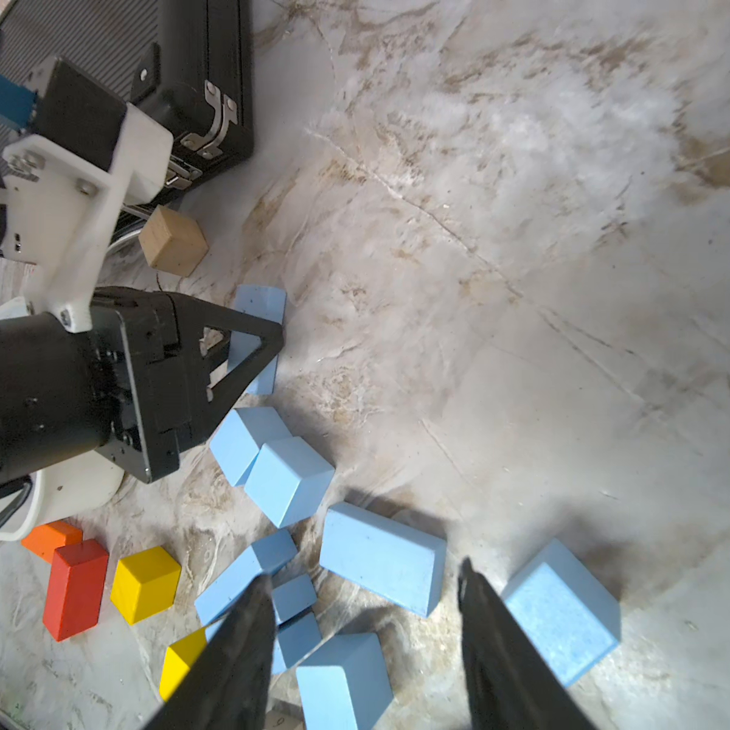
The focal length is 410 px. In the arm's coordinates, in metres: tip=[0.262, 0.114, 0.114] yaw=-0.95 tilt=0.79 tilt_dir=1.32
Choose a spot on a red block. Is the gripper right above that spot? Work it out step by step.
Red block: pixel (79, 561)
Where the gripper would land: (496, 509)
Gap right in the image ≈ -0.322 m
Gap up in the image ≈ -0.072 m
Image right, in the arm's axes = (cos(yaw), sin(yaw)) = (cos(-0.95), sin(-0.95)) = (0.582, -0.813)
Image up, in the arm's axes = (-sin(yaw), cos(yaw)) = (0.813, 0.582)
Move = gap right × image right + gap up × image up = -0.322 × (0.582, -0.813) + (-0.072) × (0.813, 0.582) = (-0.246, 0.220) m
Target = tip + move = (0.262, 0.114) + (-0.246, 0.220) = (0.016, 0.334) m
Distance to move = √((-0.246)² + 0.220²) = 0.330 m
Lined up (within 0.02 m)? 0.330 ≥ 0.02, so no
